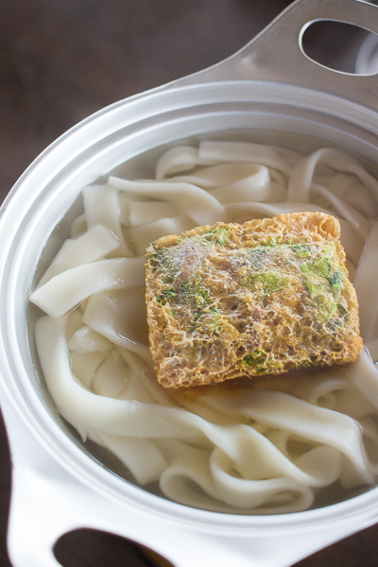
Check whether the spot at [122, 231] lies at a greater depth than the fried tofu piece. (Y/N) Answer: Y
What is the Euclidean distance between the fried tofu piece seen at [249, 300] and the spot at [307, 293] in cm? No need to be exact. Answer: Somewhere around 2 cm.
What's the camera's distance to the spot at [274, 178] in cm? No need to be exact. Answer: Its depth is about 28 cm.
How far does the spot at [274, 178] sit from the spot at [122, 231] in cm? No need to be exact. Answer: Looks like 7 cm.
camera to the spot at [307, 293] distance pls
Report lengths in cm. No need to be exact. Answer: Estimated at 23 cm.
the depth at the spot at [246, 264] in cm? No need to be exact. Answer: Looks like 23 cm.
